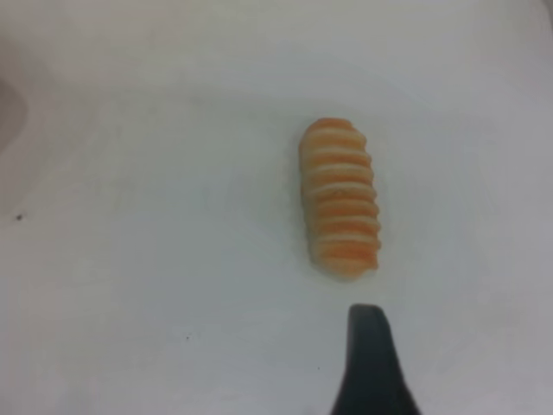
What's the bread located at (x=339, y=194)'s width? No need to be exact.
About 0.06 meters
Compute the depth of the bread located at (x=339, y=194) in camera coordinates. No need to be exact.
About 0.43 meters
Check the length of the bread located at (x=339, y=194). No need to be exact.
About 0.14 meters
